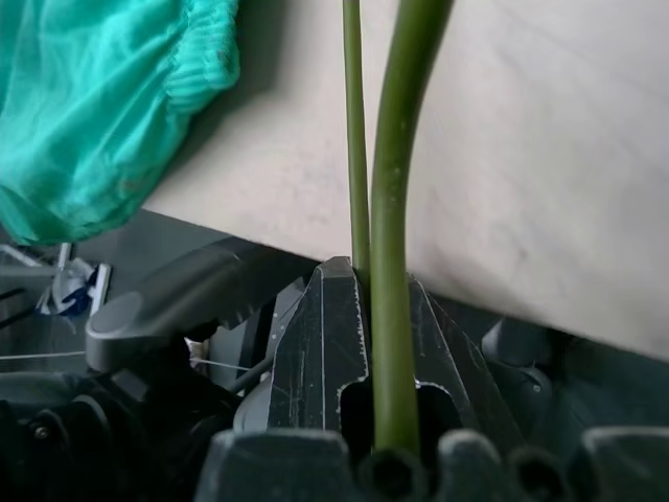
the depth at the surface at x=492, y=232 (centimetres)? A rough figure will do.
Approximately 10 centimetres.

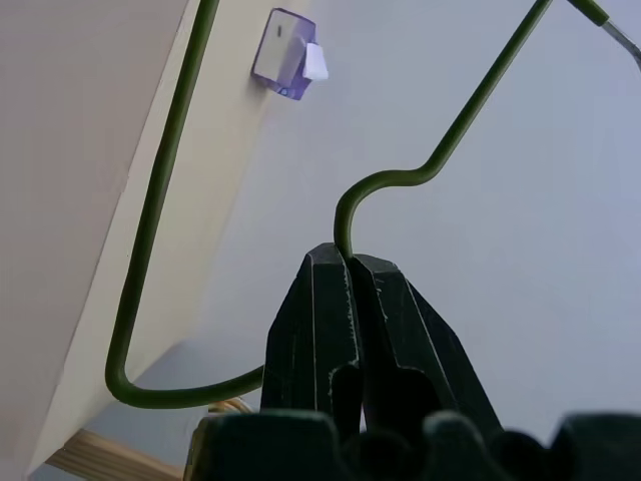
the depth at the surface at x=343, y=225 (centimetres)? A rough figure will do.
Approximately 10 centimetres.

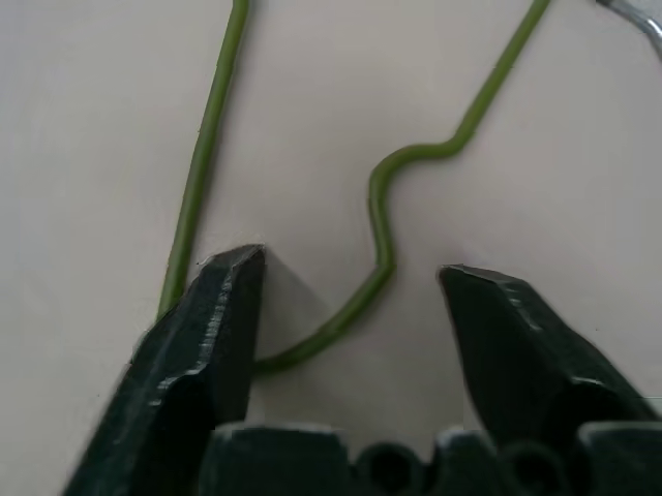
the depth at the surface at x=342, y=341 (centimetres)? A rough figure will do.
Approximately 10 centimetres.

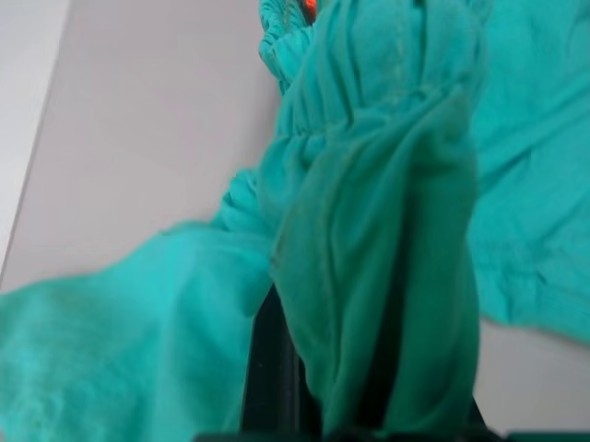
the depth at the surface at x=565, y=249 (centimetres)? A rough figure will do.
Approximately 15 centimetres.

